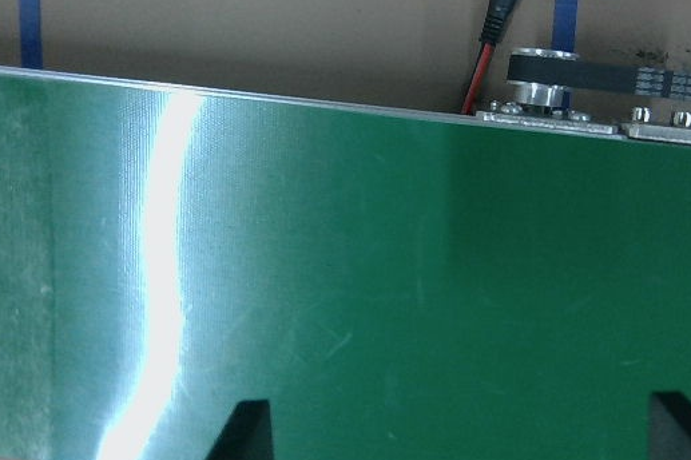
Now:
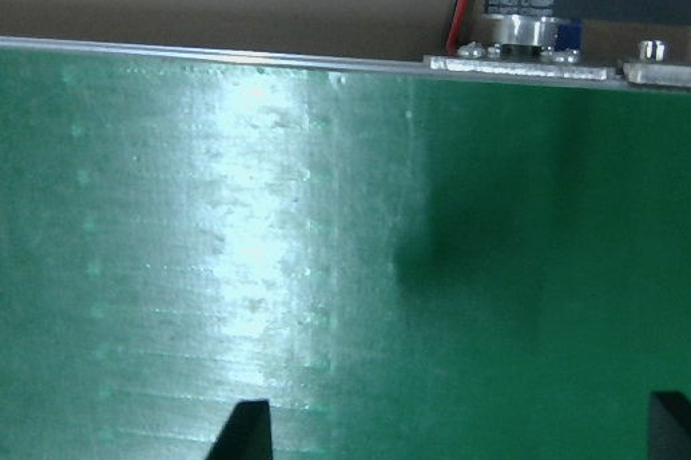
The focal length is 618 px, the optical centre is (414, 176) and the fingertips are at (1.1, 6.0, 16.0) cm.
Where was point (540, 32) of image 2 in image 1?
[551, 96]
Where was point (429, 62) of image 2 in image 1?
[482, 115]
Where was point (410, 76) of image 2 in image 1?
[456, 124]
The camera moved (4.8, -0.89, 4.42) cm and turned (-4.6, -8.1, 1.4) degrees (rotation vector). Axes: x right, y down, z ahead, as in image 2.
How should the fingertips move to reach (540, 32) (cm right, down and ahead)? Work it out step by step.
Same point in image 1: (551, 96)
Lens distortion: small
Corrected for the turn = (551, 96) rotated by (4.6, 8.1, -1.4) degrees = (646, 36)
Parallax in x = 646 − 540 = 106 px
Pixels from centre = 646 − 414 = 232 px
Depth = (focal length × move right − pixels from centre × move ahead) ÷ parallax = (618 × 4.8 − 232 × 4.42) ÷ 106 = (2966.4 − 1025.44) ÷ 106 = 1940.96 ÷ 106 = 18.3 cm
Right of the camera = (x − centre x) × depth ÷ focal length = (540 − 414) × 18.3 ÷ 618 = 3.7 cm
Down from the camera = (y − centre y) × depth ÷ focal length = (32 − 176) × 18.3 ÷ 618 = -4.3 cm
From the fingertips = (right, down, depth) − fingertips = (3.7, -4.3, 18.3) − (1.1, 6.0, 16.0) = (2.6, -10.3, 2.3) cm
Between the fingers? no
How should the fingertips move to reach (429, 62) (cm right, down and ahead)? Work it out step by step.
Same point in image 1: (482, 115)
Lens distortion: small
Corrected for the turn = (482, 115) rotated by (4.6, 8.1, -1.4) degrees = (572, 59)
Parallax in x = 572 − 429 = 143 px
Pixels from centre = 572 − 414 = 158 px
Depth = (focal length × move right − pixels from centre × move ahead) ÷ parallax = (618 × 4.8 − 158 × 4.42) ÷ 143 = (2966.4 − 698.36) ÷ 143 = 2268.04 ÷ 143 = 15.9 cm
Right of the camera = (x − centre x) × depth ÷ focal length = (429 − 414) × 15.9 ÷ 618 = 0.4 cm
Down from the camera = (y − centre y) × depth ÷ focal length = (62 − 176) × 15.9 ÷ 618 = -2.9 cm
From the fingertips = (right, down, depth) − fingertips = (0.4, -2.9, 15.9) − (1.1, 6.0, 16.0) = (-0.7, -8.9, -0.1) cm
Between the fingers? no
